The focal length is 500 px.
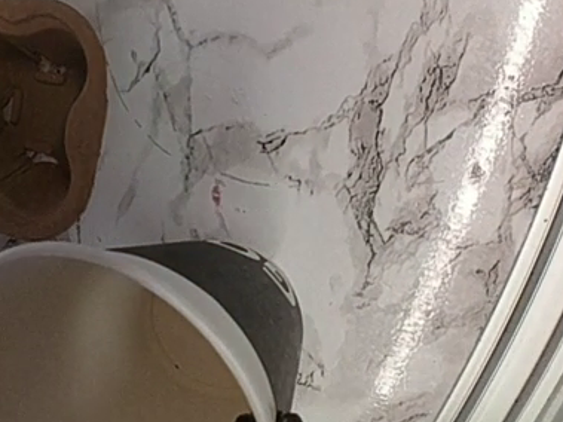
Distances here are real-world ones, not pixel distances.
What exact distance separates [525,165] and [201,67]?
15.7 cm

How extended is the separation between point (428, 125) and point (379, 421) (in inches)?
6.08

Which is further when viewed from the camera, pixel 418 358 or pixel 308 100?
pixel 418 358

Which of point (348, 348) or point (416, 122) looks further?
point (348, 348)

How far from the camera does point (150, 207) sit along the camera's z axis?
0.237m

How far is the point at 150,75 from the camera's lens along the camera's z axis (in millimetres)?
223

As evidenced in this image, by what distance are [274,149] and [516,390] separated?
182 millimetres

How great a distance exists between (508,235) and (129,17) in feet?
0.682

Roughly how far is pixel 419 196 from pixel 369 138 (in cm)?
3.5

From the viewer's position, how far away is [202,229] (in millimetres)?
237

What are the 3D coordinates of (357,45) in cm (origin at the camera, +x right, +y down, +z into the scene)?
(3.4, -7.3, 21.1)

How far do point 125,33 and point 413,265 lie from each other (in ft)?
0.574

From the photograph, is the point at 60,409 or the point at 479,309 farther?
the point at 479,309

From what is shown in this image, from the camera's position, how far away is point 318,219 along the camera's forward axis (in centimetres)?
22.9

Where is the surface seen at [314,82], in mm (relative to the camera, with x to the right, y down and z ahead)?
(15, -57, 216)

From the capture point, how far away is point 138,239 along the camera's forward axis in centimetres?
24.1

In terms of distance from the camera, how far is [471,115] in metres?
0.212

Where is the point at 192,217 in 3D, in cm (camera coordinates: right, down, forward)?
(-4.2, 0.3, 23.6)

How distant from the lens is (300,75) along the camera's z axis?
21.6cm

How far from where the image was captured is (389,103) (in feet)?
0.705

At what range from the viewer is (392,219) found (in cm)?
22.6

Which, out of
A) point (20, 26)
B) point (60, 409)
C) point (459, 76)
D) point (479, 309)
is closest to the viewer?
point (60, 409)

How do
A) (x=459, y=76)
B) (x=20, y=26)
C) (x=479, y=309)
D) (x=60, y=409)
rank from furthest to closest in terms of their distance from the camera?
(x=479, y=309), (x=459, y=76), (x=20, y=26), (x=60, y=409)
